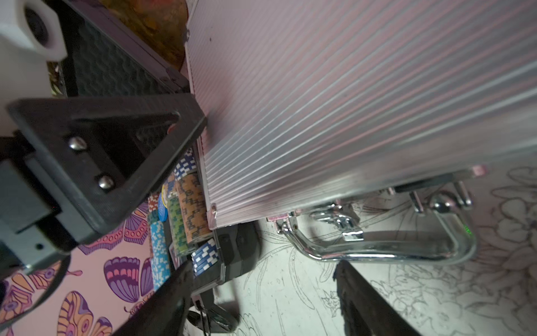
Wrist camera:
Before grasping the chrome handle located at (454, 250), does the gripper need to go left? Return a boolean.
False
